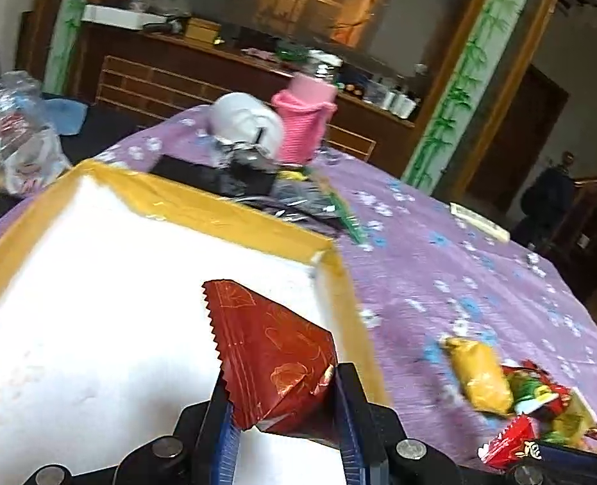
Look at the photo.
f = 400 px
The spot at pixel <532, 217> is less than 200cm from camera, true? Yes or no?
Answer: No.
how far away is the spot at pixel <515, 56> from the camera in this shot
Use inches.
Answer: Approx. 46.2in.
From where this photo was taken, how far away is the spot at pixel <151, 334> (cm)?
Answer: Approx. 22.6cm.
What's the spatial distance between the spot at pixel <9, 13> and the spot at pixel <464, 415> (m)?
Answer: Approx. 1.881m.
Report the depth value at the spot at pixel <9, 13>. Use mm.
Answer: Approx. 1077mm.
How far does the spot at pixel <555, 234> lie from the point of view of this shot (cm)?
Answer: Approx. 306.9cm.
